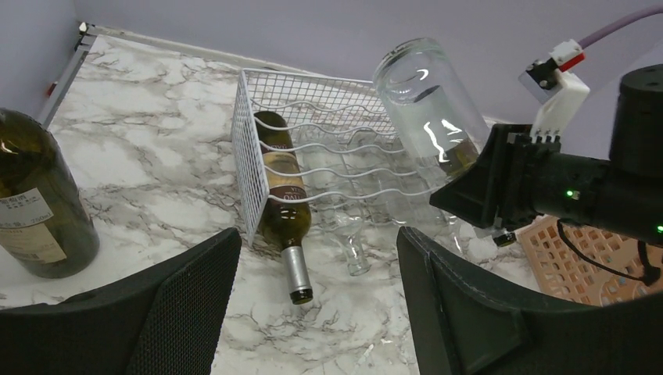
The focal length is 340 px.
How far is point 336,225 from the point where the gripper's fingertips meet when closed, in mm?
402

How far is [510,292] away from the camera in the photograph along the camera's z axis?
0.076 meters

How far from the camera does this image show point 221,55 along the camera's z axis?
688mm

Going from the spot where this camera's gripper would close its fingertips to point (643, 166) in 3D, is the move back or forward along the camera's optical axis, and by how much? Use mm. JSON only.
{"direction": "forward", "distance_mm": 75}

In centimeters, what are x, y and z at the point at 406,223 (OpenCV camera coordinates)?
(12.9, 5.6, 60.3)

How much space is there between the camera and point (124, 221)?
44.1 centimetres

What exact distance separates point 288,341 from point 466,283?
0.393 metres

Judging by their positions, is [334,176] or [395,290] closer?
[395,290]

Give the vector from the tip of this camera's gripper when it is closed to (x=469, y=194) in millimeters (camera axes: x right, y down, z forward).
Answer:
(146, -15, 199)

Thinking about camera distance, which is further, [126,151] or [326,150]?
[326,150]

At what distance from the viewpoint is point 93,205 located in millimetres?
438

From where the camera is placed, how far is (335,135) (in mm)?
665

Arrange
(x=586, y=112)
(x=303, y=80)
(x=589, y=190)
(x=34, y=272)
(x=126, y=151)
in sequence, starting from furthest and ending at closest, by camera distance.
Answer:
(x=586, y=112) > (x=303, y=80) > (x=126, y=151) > (x=34, y=272) > (x=589, y=190)

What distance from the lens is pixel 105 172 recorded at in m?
0.468

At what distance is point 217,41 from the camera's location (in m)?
0.681

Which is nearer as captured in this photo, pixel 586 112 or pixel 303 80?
pixel 303 80

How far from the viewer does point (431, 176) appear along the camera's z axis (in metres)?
0.397

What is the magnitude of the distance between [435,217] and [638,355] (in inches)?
24.22

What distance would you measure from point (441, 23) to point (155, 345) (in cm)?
76.5

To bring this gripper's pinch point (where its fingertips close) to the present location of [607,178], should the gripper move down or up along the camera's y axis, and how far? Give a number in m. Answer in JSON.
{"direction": "up", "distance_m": 0.029}

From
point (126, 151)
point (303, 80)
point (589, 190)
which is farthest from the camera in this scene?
point (303, 80)

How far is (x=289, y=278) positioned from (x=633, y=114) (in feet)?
1.179

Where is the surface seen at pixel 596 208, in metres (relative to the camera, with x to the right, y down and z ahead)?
(0.202, 0.013, 0.259)

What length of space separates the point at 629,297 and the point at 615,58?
0.604 metres

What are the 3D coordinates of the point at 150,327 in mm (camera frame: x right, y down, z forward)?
(-41, 30, 75)

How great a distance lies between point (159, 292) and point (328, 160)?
55.0cm

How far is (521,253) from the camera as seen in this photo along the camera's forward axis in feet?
2.161
